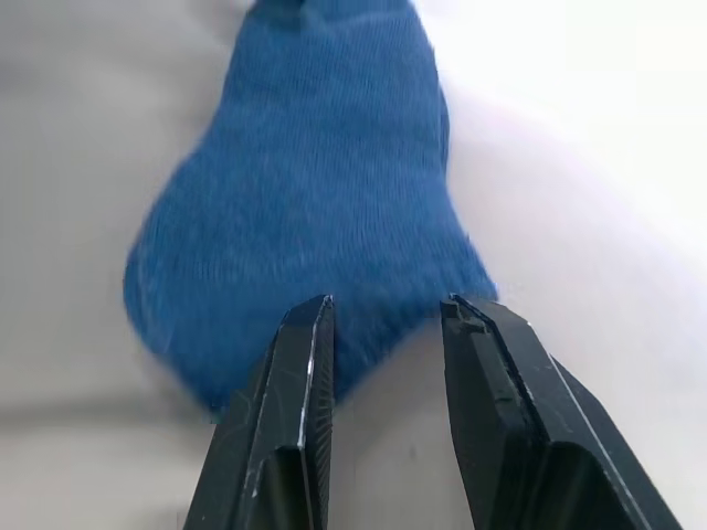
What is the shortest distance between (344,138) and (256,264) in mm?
48

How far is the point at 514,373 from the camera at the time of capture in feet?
0.216

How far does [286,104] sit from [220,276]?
0.205 feet

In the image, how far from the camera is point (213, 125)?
13.3 cm

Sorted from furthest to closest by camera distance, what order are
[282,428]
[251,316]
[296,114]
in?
[296,114], [251,316], [282,428]

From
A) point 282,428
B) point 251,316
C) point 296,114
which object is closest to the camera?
point 282,428

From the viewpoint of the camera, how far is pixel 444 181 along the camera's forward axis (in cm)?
13.6

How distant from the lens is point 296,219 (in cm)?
11.3

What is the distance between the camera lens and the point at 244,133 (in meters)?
0.129

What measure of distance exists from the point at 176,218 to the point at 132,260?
0.015m

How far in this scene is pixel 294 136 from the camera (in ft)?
0.421

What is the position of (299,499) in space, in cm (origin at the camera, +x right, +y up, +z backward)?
(-0.7, -3.4, -6.2)

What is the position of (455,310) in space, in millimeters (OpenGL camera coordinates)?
(21, -9, -86)

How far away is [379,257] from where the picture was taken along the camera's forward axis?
107 millimetres

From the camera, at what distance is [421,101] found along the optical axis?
144 mm

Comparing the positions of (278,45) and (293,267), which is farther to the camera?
(278,45)

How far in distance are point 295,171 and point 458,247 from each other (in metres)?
0.049

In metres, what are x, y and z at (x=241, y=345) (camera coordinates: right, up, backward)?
(-0.023, -0.018, -0.095)

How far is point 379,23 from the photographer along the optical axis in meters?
0.153

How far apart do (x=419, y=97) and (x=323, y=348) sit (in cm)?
10.0

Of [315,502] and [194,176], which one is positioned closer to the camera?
[315,502]

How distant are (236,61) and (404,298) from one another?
0.101 meters

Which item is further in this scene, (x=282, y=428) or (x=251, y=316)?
(x=251, y=316)
